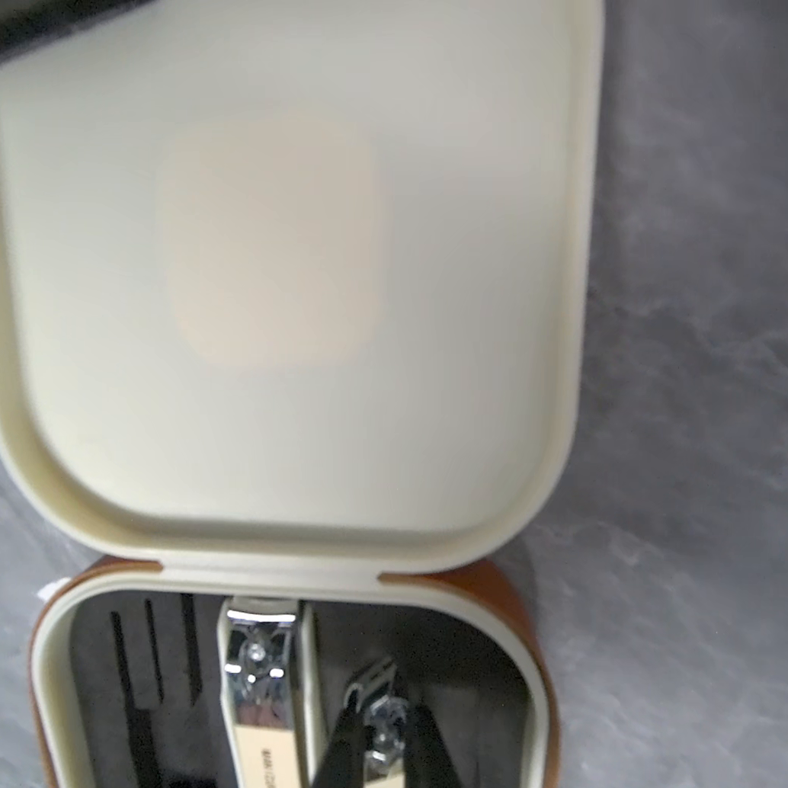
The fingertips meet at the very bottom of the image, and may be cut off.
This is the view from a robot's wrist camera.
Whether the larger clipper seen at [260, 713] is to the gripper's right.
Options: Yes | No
No
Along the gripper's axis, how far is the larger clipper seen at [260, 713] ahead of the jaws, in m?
0.007 m
